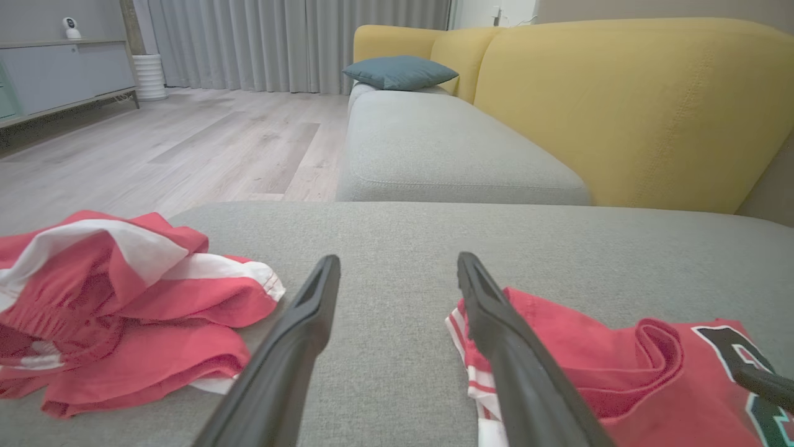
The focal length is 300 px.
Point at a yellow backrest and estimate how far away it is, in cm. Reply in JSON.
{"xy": [652, 98], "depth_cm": 56.9}
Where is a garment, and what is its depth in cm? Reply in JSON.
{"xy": [646, 370], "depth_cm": 14.6}
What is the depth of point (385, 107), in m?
1.094
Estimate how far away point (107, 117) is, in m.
2.086
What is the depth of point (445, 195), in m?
0.612
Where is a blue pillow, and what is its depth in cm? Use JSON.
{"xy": [406, 73], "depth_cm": 154.8}
